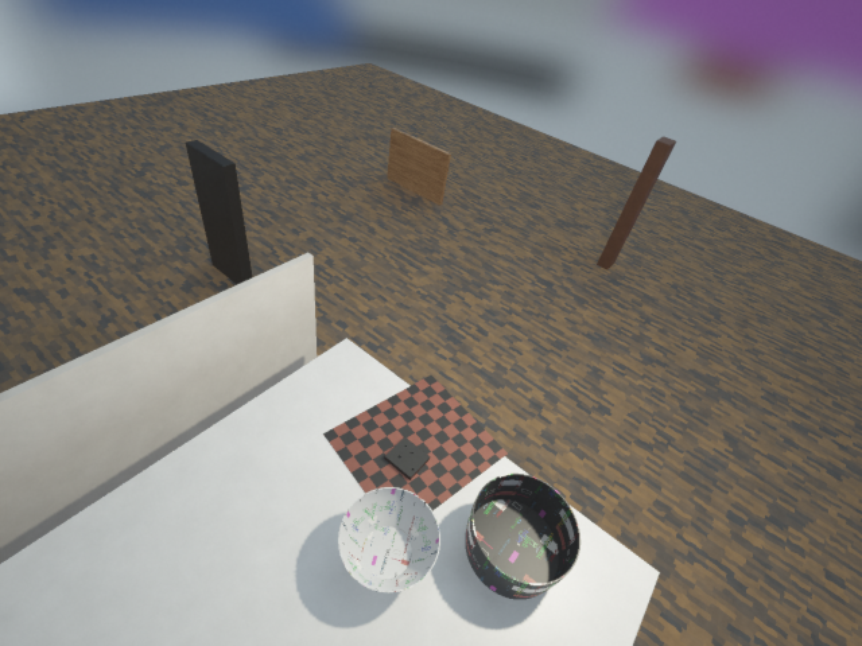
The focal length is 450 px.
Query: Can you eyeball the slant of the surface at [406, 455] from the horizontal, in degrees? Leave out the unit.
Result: 0
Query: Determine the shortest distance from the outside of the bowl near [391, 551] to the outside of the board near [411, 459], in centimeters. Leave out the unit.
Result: 8.5
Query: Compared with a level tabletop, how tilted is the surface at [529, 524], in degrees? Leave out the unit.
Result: 0
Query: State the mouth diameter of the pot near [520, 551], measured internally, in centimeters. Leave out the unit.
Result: 19.8
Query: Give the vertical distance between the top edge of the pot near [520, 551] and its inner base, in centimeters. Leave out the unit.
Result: 9.6
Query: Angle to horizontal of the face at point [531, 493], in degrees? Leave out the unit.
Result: 86
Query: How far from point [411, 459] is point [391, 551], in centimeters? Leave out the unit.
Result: 19.4
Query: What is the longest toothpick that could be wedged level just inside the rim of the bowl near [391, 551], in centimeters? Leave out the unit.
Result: 17.7
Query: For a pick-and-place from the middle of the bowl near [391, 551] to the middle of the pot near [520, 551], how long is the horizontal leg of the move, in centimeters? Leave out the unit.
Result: 24.8
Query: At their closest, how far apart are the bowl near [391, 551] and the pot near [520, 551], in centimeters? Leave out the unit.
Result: 5.7
